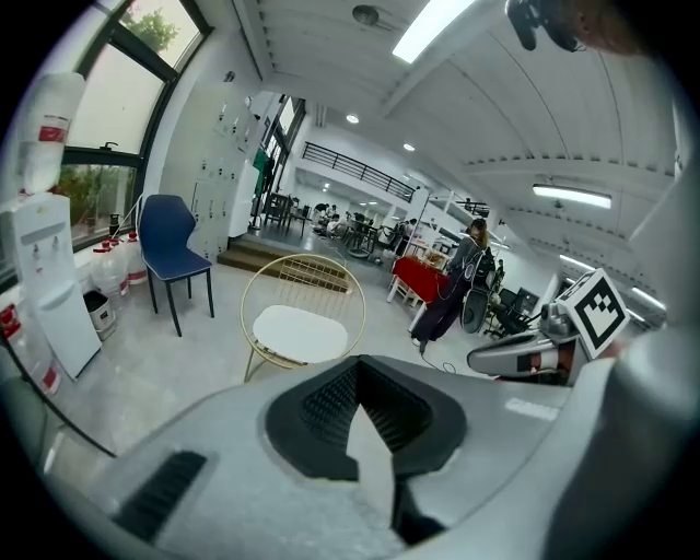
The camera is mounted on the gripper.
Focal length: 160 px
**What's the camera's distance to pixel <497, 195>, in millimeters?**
2835mm.

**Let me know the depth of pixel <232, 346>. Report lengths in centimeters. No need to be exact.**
90cm.

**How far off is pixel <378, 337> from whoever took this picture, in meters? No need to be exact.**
1.61m.

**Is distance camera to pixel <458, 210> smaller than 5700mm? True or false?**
True.

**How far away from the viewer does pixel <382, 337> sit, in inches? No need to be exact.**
64in.

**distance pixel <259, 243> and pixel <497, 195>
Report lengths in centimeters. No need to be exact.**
495cm.

